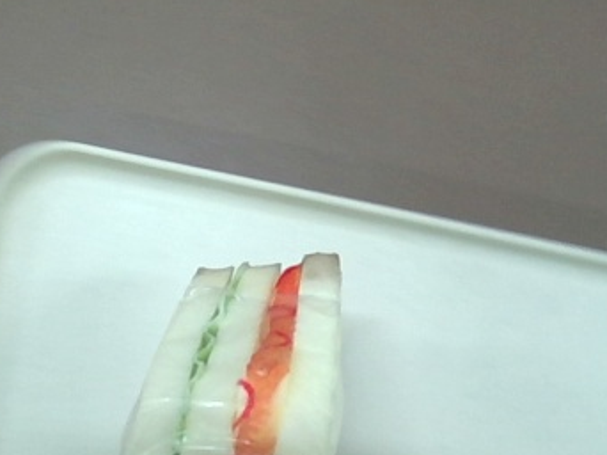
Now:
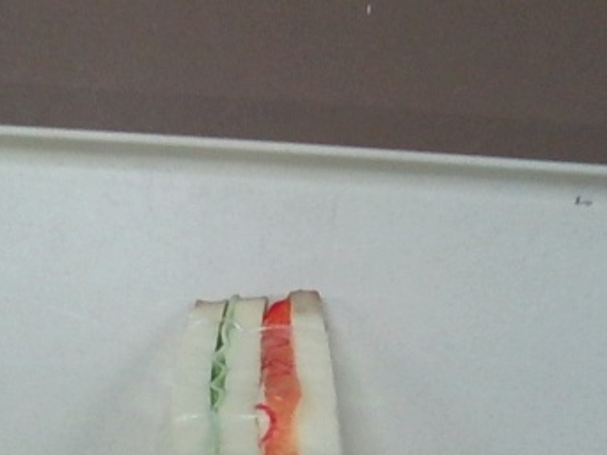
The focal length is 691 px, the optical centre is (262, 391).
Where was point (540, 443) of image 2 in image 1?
out of view
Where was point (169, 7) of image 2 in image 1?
[444, 103]
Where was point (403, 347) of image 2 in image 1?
[596, 428]
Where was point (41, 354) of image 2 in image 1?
hidden
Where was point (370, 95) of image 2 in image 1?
[604, 206]
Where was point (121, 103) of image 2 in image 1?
[389, 182]
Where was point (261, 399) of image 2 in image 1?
moved
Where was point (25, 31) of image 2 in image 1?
[315, 105]
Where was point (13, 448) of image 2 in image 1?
out of view
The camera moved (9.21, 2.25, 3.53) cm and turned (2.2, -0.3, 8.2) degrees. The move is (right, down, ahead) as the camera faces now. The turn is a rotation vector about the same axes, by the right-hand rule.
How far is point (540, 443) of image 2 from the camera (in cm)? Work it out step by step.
Match in image 1: out of view, so can't triangulate
Estimated depth: about 25.5 cm
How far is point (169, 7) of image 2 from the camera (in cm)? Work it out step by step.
Match in image 1: (444, 103)
Lens distortion: small
With the camera's turn undone = (444, 103) rotated by (-2.2, 0.3, -8.2) degrees = (405, 110)
Disparity in x = 405 - 169 = 236 px
Pixels from centre = 405 - 262 = 143 px
Depth = (focal length * move right - pixels from centre * move ahead) / disparity = (691 * 9.21 - 143 * 3.53) / 236 = (6364.11 - 504.79) / 236 = 5859.32 / 236 = 24.8 cm
